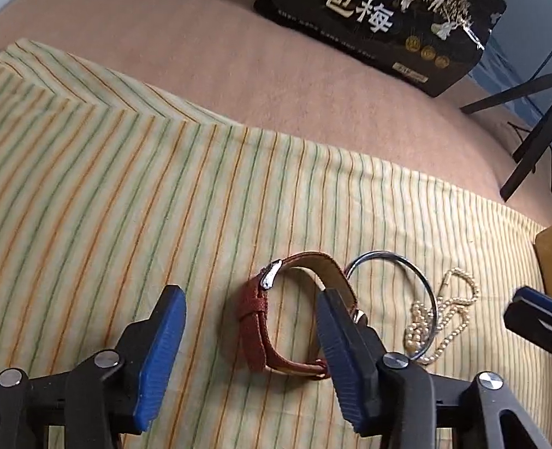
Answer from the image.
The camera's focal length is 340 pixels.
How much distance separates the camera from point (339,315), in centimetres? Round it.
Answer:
The camera is 10 centimetres from point (339,315).
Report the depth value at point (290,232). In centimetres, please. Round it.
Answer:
Somewhere near 18 centimetres.
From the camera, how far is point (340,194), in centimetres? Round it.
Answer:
Approximately 21 centimetres.
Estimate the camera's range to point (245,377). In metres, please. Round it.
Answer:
Somewhere near 0.14 metres.
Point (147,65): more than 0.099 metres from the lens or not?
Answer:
Yes
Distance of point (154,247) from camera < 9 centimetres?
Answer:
No
